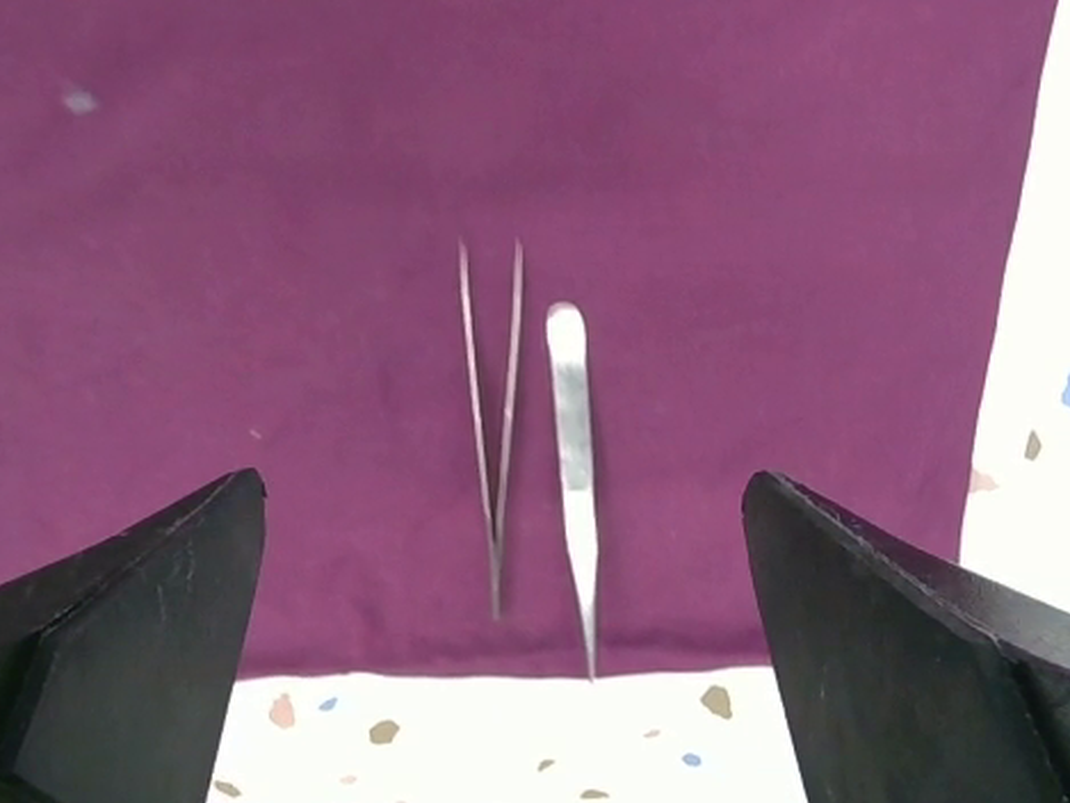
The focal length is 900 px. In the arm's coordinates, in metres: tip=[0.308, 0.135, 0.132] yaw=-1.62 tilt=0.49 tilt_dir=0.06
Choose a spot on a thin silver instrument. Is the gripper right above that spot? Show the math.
Thin silver instrument: pixel (566, 325)
Where the gripper would land: (530, 289)
Gap right in the picture ~ 0.012 m
Gap up in the picture ~ -0.010 m
Picture right, in the arm's axes = (cos(yaw), sin(yaw)) = (cos(-1.62), sin(-1.62)) = (-0.049, -0.999)
Picture up, in the arm's axes = (-sin(yaw), cos(yaw)) = (0.999, -0.049)
Move = gap right * picture right + gap up * picture up = 0.012 * (-0.049, -0.999) + (-0.010) * (0.999, -0.049) = (-0.011, -0.011) m
Goal = tip + move = (0.308, 0.135) + (-0.011, -0.011) = (0.297, 0.124) m
Length of the move = sqrt((-0.011)**2 + (-0.011)**2) = 0.016 m
Lined up (within 0.02 m)? 0.016 < 0.02, so yes
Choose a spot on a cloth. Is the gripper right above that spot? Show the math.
Cloth: pixel (144, 115)
Where the gripper would land: (530, 289)
Gap right in the picture ~ -0.104 m
Gap up in the picture ~ 0.049 m
Picture right, in the arm's axes = (cos(yaw), sin(yaw)) = (cos(-1.62), sin(-1.62)) = (-0.049, -0.999)
Picture up, in the arm's axes = (-sin(yaw), cos(yaw)) = (0.999, -0.049)
Move = gap right * picture right + gap up * picture up = -0.104 * (-0.049, -0.999) + 0.049 * (0.999, -0.049) = (0.054, 0.101) m
Goal = tip + move = (0.308, 0.135) + (0.054, 0.101) = (0.362, 0.236) m
Length of the move = sqrt(0.054**2 + 0.101**2) = 0.115 m
Lined up (within 0.02 m)? 0.115 >= 0.02, so no
